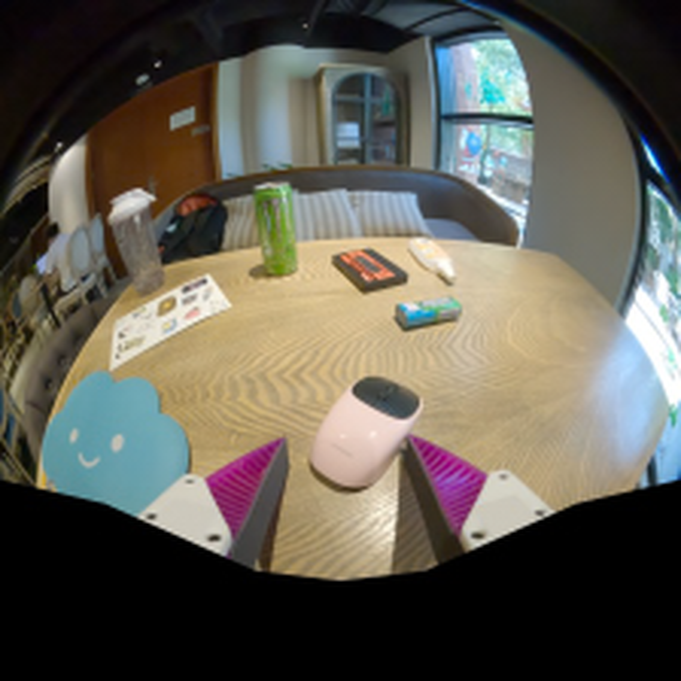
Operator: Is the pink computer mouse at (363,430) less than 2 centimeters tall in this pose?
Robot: no
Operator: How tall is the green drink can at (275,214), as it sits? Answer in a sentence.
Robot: In this pose, the height of the green drink can at (275,214) is 14.5 centimeters.
